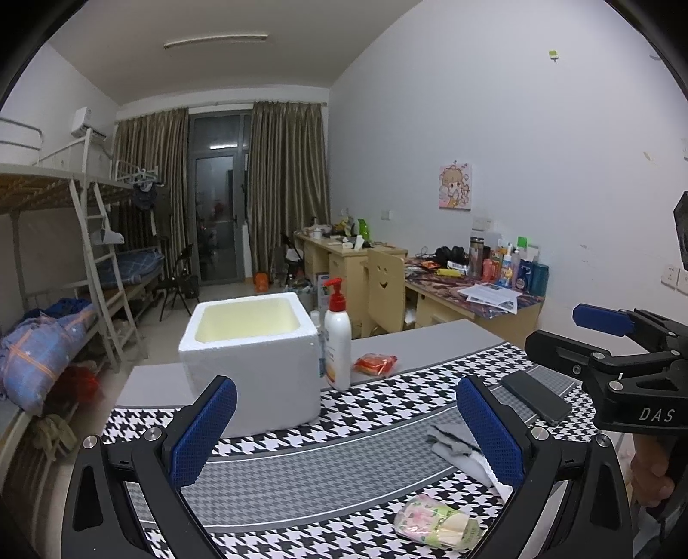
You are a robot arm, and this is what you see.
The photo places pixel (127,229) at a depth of 9.0 feet.
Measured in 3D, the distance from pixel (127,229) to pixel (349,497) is 13.8 feet.
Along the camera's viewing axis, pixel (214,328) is 1.4 feet out.
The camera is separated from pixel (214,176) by 10.6 feet.
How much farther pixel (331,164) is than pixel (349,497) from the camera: 10.7 feet.
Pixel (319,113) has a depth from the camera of 10.9 feet.
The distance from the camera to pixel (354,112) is 8.7 feet.
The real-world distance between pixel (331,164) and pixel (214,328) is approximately 12.2 feet.
